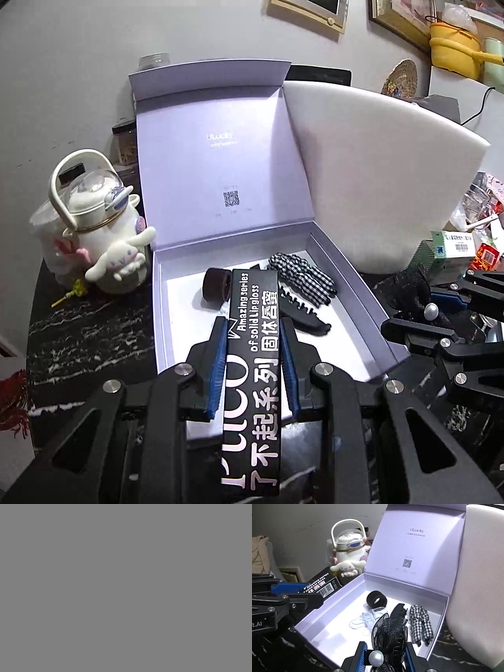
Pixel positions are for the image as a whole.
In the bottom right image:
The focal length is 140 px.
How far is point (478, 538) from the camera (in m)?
0.163
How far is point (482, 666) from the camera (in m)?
0.200
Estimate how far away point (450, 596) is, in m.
0.267
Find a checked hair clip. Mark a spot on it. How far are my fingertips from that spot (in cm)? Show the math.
Where the fingertips would meet: pixel (386, 647), depth ≈ 12.9 cm
Checked hair clip: pixel (420, 623), depth ≈ 25.8 cm
Ahead = object depth − fingertip depth = 25.8 − 12.9 = 12.9 cm
Right of the fingertips ≈ 6.4 cm
Down from the fingertips ≈ -0.9 cm
Straight-line distance = √(ahead² + right² + down²) = √(12.9² + 6.4² + (-0.9)²) = 14.4 cm
